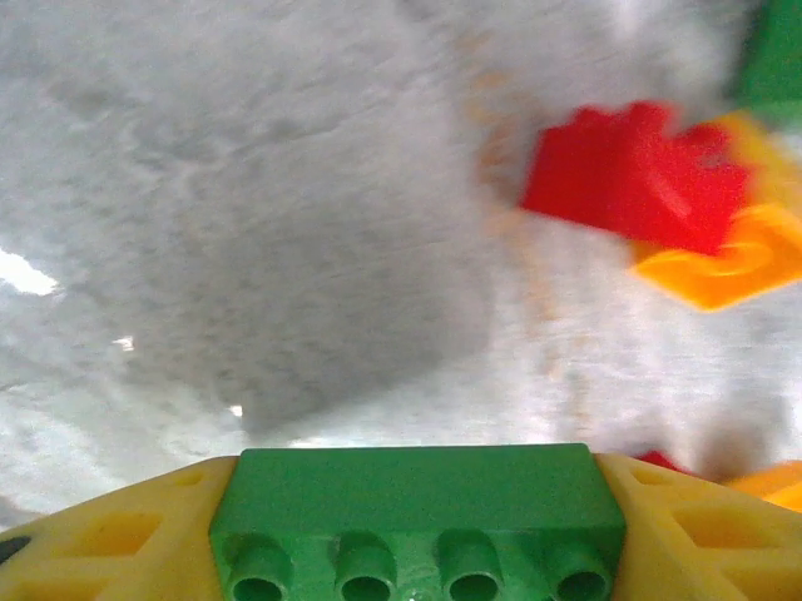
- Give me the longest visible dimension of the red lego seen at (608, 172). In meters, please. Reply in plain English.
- It's about 0.042 meters long.
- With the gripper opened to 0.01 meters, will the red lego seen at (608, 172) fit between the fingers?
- no
